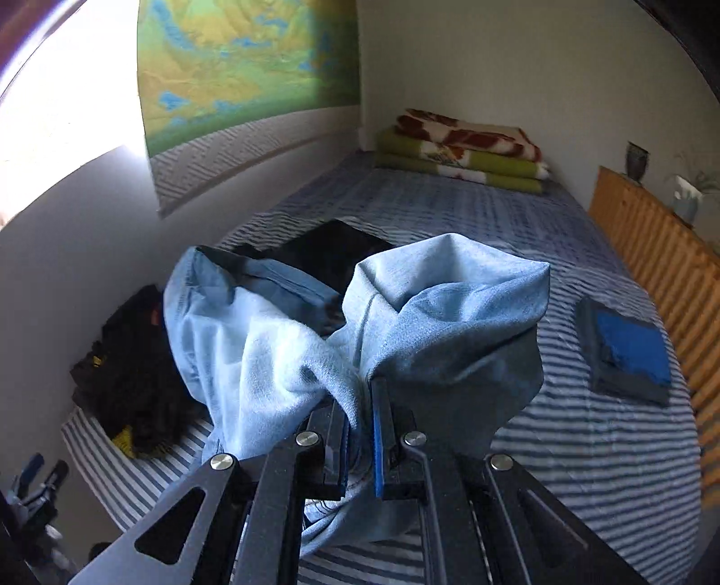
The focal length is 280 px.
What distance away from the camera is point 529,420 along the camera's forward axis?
35.3 cm

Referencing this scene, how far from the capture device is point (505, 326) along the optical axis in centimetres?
12.6

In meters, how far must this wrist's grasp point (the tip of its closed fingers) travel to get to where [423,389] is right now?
0.030

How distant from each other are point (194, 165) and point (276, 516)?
0.820m

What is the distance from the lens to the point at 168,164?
50.6 centimetres

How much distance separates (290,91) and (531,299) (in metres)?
1.175

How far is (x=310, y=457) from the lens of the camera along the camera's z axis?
7.6 cm

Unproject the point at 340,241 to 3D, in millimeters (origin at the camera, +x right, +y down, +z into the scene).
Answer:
(-44, -162, 638)

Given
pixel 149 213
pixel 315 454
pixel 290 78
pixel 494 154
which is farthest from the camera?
pixel 494 154

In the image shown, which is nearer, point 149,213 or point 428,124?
point 149,213

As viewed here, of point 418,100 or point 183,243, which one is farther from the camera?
point 418,100

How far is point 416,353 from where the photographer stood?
0.403 feet

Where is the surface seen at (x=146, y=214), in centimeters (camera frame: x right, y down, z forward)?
(-54.3, -24.5, 52.6)

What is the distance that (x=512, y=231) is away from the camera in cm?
80.4

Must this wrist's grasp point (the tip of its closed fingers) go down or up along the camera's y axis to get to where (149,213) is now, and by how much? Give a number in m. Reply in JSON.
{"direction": "up", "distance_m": 0.288}

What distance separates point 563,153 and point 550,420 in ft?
5.937

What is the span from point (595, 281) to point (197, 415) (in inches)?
39.62

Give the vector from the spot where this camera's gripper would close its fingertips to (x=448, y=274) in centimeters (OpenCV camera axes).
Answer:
(5.4, -5.9, 3.6)

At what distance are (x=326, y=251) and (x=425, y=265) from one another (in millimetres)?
467

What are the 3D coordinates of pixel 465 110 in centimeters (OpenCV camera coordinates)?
(67.2, -127.3, 134.3)

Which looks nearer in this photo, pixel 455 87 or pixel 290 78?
pixel 290 78

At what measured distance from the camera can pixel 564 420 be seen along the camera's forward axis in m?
0.338

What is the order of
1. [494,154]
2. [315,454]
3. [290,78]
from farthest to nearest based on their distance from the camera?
[494,154]
[290,78]
[315,454]

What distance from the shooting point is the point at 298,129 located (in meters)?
0.988

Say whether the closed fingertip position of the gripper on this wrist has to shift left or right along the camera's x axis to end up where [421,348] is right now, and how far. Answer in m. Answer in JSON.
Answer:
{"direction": "right", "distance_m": 0.027}

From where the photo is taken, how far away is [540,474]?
0.947ft

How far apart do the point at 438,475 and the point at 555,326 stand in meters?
0.571
